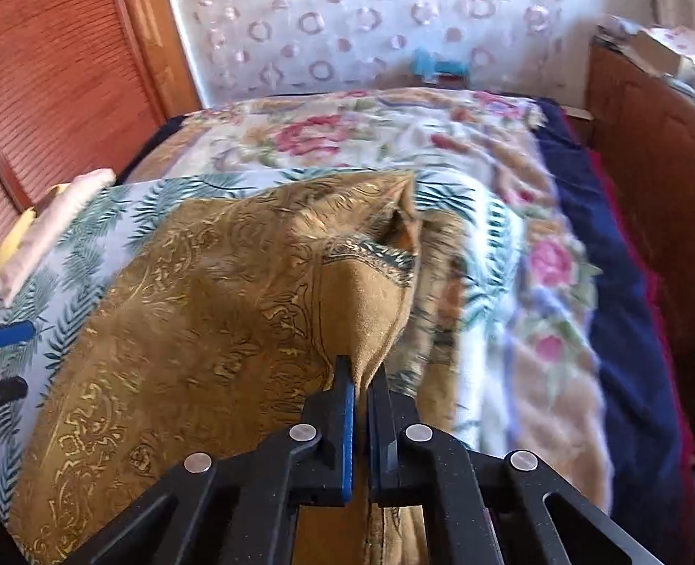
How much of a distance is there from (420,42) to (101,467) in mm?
1953

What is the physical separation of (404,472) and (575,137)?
3.552 ft

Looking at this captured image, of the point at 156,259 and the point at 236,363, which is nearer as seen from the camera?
the point at 236,363

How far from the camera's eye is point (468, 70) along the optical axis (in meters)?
1.472

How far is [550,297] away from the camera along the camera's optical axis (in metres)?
0.482

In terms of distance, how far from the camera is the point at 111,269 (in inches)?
10.02

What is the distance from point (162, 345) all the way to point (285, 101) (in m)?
1.236

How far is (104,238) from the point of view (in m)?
0.294

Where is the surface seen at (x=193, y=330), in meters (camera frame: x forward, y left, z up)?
(0.176, 0.086, -0.027)

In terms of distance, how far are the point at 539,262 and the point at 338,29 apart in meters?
1.663

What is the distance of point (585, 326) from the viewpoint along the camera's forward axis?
437 mm

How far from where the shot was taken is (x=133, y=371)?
16.8 cm

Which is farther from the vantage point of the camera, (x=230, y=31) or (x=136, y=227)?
(x=230, y=31)

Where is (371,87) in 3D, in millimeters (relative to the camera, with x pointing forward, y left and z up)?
(1694, -127, 1096)

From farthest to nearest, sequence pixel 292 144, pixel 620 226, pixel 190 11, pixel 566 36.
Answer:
pixel 190 11, pixel 566 36, pixel 292 144, pixel 620 226

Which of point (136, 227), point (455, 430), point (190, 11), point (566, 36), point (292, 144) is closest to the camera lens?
point (455, 430)

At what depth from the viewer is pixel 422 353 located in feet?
0.533

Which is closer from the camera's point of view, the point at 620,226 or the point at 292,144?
the point at 620,226

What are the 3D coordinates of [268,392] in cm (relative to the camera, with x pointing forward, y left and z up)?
(14.3, 3.5, -4.8)

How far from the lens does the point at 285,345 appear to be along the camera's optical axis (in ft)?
0.492

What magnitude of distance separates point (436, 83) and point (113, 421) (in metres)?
1.754

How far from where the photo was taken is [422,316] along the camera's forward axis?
6.85 inches

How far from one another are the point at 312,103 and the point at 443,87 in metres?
0.730
